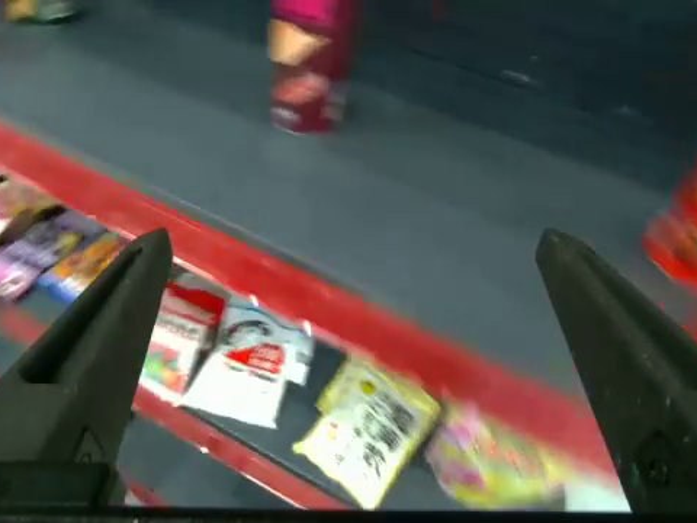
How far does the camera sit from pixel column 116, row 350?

0.090 m

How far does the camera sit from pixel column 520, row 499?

0.625 m

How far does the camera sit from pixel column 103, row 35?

0.554 m

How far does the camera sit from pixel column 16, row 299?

0.747 m

